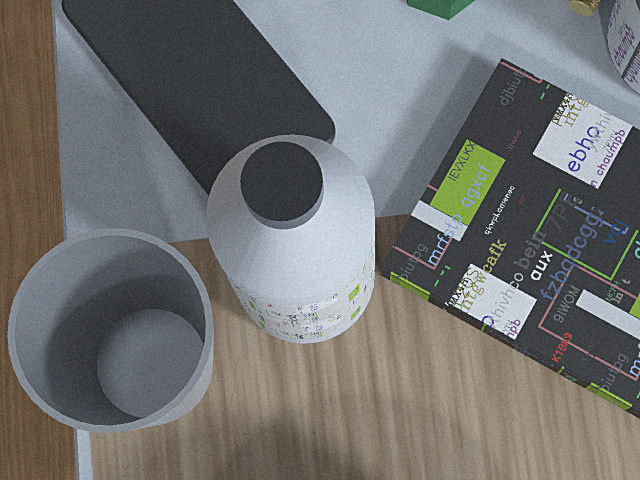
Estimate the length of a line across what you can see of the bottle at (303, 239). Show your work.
True size ≈ 6.5 cm
Opposite edges: (209, 239), (374, 239)
Size in the image = 374 − 209 = 165 px
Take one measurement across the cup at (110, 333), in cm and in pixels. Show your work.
True size ≈ 8.3 cm
Opposite edges: (110, 228), (110, 432)
Size in the image = 432 − 228 = 204 px
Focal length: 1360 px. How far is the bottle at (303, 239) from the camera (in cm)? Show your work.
Distance = focal length × true size / size in the image = 1360 × 6.5 / 165 = 53.6 cm
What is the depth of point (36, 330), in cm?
57.2
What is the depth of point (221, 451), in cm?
64.2
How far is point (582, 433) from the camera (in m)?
0.637
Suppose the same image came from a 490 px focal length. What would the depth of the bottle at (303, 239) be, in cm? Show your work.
Distance = focal length × true size / size in the image = 490 × 6.5 / 165 = 19.3 cm
